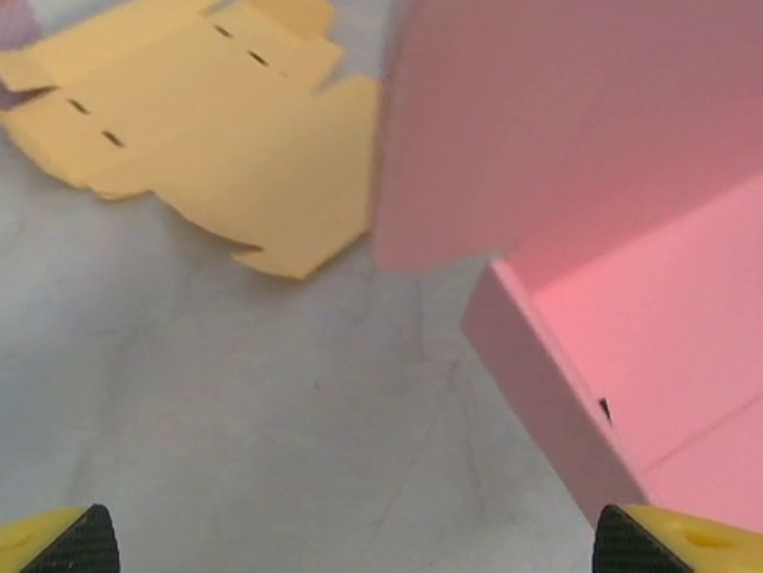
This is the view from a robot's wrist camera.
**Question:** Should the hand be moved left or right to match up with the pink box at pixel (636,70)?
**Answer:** Confirmed: right.

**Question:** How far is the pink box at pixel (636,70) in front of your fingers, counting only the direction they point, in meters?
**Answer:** Close to 0.039 m.

